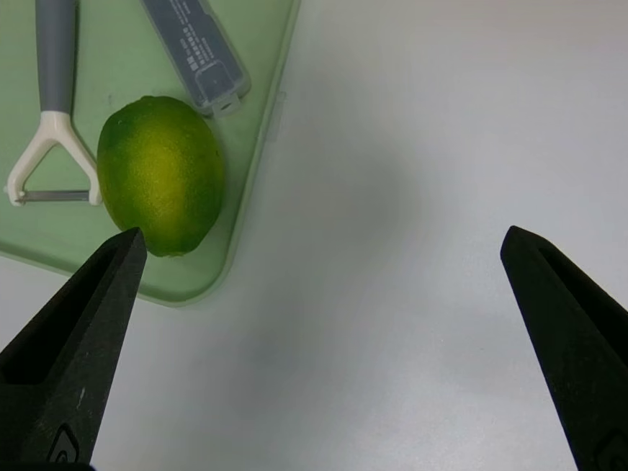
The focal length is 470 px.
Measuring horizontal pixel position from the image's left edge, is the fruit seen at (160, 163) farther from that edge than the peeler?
Yes.
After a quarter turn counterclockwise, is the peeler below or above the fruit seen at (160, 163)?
Below.
